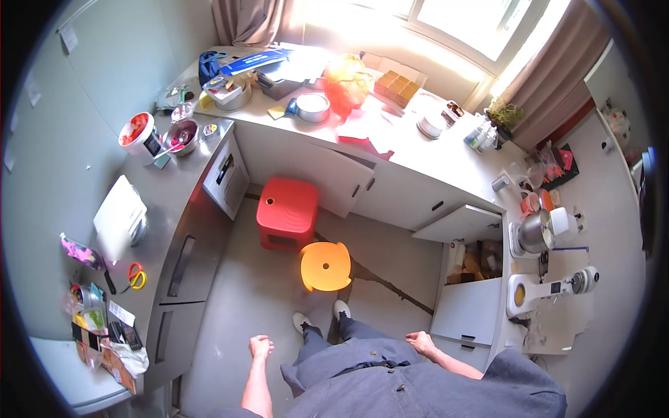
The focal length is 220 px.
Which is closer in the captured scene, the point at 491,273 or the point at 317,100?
the point at 317,100

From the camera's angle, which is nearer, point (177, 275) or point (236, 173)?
point (177, 275)

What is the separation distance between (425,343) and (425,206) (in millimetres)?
884

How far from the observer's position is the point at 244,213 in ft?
4.666

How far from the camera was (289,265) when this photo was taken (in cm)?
141.7

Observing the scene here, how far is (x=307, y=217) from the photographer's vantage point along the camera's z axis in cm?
109.8

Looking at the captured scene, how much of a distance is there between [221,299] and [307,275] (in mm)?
736

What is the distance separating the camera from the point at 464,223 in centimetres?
123.4

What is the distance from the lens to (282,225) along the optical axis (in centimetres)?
105.6

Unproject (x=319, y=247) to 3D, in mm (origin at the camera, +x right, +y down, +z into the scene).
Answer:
(-50, 228, 1077)

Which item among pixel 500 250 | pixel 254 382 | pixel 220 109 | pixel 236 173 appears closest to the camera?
pixel 254 382

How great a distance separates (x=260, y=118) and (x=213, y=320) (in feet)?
4.362

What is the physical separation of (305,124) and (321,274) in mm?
743

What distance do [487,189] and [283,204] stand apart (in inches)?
46.27

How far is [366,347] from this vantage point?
0.478 metres

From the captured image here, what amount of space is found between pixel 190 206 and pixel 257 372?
0.708m

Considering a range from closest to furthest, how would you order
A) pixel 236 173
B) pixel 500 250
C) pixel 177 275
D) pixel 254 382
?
pixel 254 382 → pixel 177 275 → pixel 236 173 → pixel 500 250

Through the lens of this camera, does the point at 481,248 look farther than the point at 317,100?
Yes

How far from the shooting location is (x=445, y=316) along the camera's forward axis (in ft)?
4.048

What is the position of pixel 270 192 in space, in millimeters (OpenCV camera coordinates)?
(-317, -57, 1132)

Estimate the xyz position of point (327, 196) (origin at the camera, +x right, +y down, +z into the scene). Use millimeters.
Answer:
(-13, -47, 1403)

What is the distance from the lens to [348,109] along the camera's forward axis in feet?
3.148

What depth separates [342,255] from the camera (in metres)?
1.082
